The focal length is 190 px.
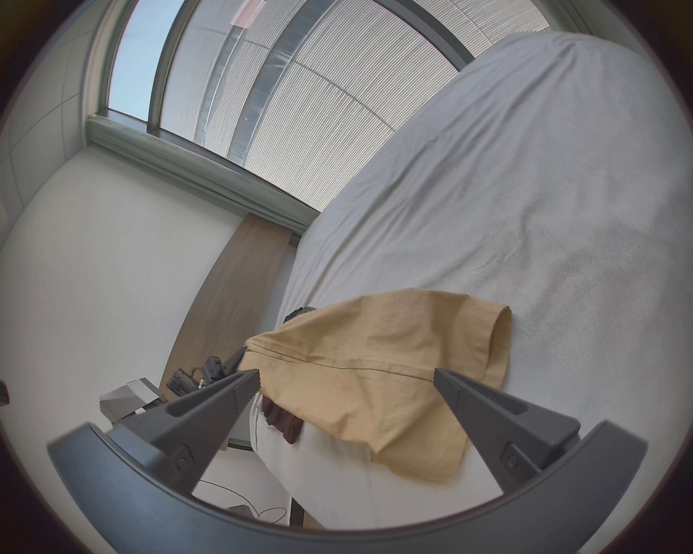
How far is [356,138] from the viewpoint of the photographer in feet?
3.311

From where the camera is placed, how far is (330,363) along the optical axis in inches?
10.17

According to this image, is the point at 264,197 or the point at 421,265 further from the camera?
the point at 264,197

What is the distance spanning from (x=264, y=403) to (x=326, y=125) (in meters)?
1.413

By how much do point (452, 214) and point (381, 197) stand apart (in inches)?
12.46

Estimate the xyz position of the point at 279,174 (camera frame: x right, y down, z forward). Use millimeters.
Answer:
(-486, -750, 1218)

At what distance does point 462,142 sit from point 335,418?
60.1 centimetres

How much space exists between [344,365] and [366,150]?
1260 millimetres

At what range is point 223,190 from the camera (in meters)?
1.134

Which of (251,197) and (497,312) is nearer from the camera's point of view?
(497,312)

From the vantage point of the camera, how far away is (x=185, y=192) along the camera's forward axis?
3.710 ft

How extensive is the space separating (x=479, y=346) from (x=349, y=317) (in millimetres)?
178

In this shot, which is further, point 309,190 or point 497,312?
point 309,190

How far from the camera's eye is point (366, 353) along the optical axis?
0.720 ft

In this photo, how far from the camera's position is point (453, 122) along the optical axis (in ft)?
1.343

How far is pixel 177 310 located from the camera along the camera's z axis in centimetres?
81.3

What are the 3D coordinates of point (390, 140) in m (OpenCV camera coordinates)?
(0.232, -0.704, 0.820)

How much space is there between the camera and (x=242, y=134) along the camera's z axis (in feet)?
3.229

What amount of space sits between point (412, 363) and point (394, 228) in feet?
1.137

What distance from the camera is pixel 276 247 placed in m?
1.339

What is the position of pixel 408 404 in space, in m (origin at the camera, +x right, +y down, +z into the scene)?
(0.061, 0.122, 0.154)

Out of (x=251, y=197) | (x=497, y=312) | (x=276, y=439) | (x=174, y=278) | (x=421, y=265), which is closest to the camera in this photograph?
(x=497, y=312)

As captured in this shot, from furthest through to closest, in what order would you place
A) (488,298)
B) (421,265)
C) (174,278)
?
(174,278) > (421,265) > (488,298)
